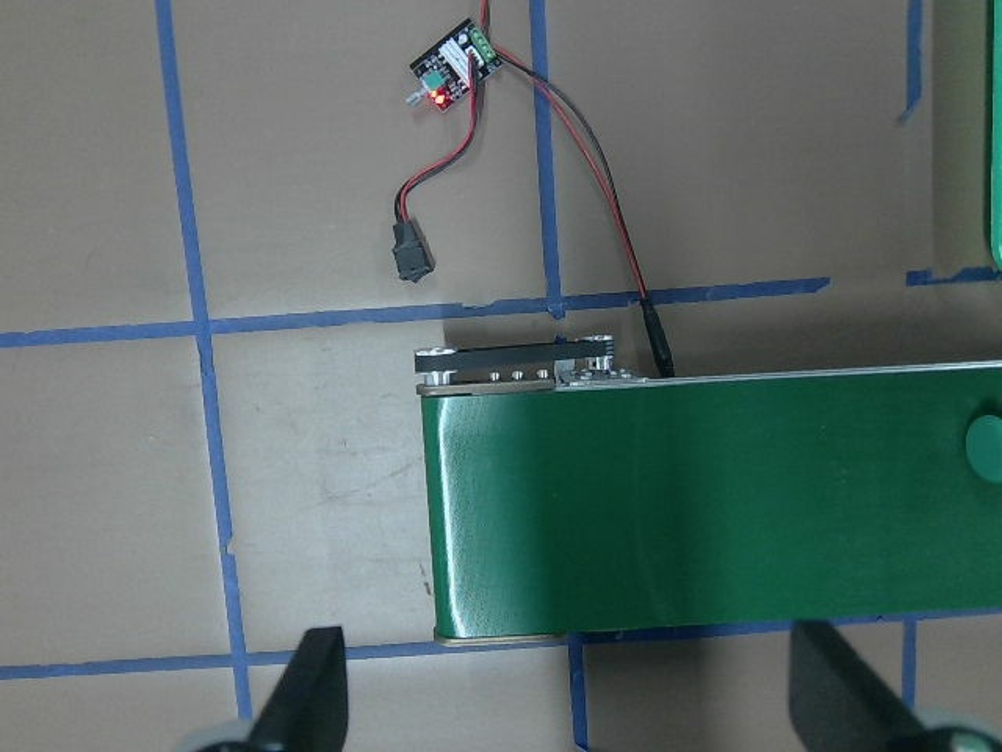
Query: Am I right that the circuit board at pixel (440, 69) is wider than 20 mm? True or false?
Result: True.
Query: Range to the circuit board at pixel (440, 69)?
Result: 466 mm.
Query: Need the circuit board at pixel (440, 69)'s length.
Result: I make the circuit board at pixel (440, 69) about 52 mm.
